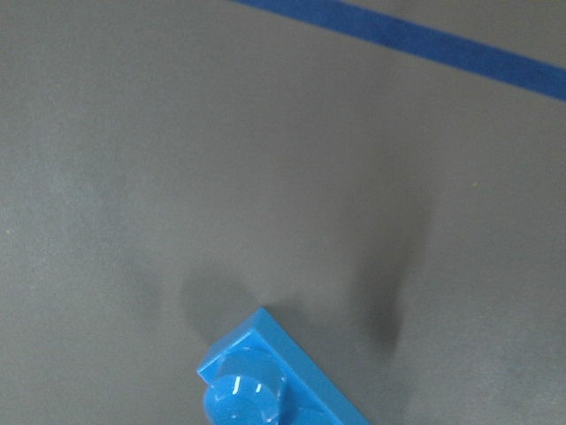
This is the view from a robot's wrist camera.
1. What's the distance from my viewpoint to the spot at <259, 162> (cm)? Just the number.
16.5
2. In this image, is the spot at <540, 78> over 5.9 centimeters away from the camera?
yes
3. Tell me the distance from the camera to the spot at <437, 258>. Measure in cm. Just the number.
16.4
4. I'm checking: the spot at <177, 398> further than 30 centimeters from the camera?
no
